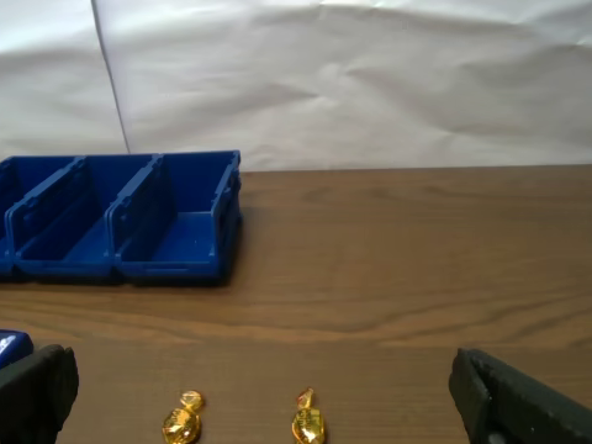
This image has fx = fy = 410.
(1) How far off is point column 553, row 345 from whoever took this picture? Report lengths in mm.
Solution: The depth is 313 mm.
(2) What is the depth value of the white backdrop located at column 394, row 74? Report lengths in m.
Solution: It's about 0.528 m away.
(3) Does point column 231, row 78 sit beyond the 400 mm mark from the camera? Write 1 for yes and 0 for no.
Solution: 1
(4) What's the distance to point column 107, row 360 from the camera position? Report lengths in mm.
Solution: That's 303 mm.
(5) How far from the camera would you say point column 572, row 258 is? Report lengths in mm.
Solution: Looks like 409 mm.
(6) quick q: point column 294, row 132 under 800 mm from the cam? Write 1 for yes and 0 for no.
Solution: 1
